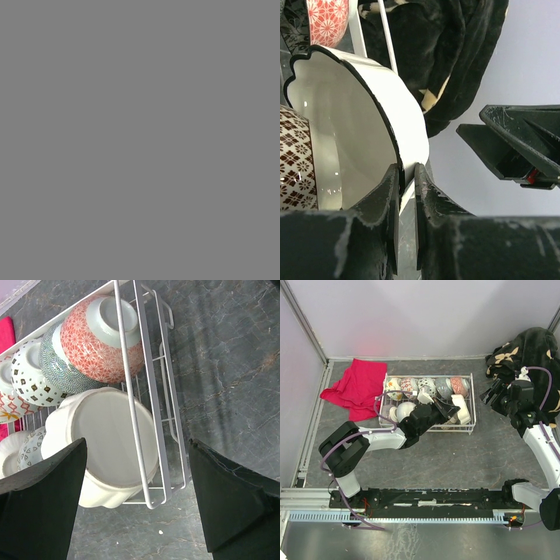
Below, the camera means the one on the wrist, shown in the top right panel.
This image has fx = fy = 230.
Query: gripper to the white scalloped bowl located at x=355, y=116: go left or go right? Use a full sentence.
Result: To grasp the white scalloped bowl located at x=355, y=116, the jaws have to slide left.
